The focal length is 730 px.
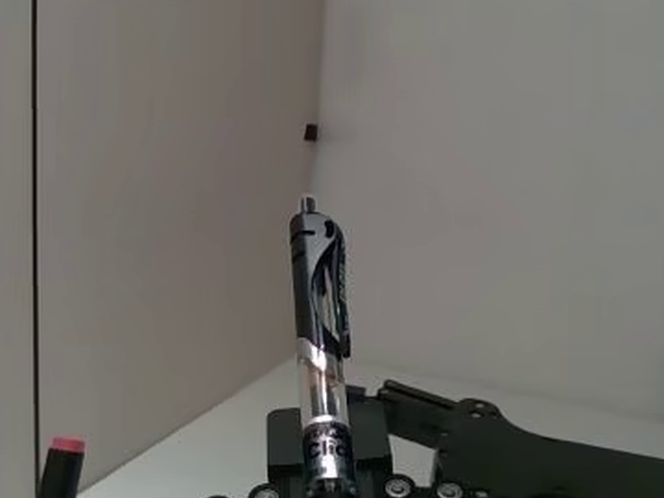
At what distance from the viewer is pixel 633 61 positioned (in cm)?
66.6

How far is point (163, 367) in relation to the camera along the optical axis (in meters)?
0.60

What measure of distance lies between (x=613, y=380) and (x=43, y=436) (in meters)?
0.52

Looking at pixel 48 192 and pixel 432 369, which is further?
pixel 432 369

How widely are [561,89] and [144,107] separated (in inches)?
15.42

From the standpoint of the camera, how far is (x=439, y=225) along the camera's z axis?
29.23 inches

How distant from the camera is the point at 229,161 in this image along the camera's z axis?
64.2 cm

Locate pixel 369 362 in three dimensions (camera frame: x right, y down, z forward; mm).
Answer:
(40, 120, 794)

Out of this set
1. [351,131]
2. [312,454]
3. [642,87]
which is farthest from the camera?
[351,131]

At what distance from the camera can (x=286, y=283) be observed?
2.584 ft

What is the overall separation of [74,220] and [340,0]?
0.39m

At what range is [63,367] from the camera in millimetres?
494

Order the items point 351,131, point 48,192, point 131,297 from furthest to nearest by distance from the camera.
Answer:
point 351,131 → point 131,297 → point 48,192

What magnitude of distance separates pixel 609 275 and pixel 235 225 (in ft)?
1.17

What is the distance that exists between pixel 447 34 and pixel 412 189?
0.16m

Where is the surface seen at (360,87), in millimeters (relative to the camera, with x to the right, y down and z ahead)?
(29, -167, 743)

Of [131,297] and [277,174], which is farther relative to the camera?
[277,174]

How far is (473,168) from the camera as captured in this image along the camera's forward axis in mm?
722

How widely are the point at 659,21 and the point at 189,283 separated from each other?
481mm

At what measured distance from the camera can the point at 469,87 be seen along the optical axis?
2.327 ft

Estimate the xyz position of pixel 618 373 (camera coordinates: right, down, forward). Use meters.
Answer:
(0.274, 0.118, 0.719)

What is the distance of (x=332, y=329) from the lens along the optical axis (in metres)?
0.17

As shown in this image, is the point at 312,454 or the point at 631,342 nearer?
the point at 312,454
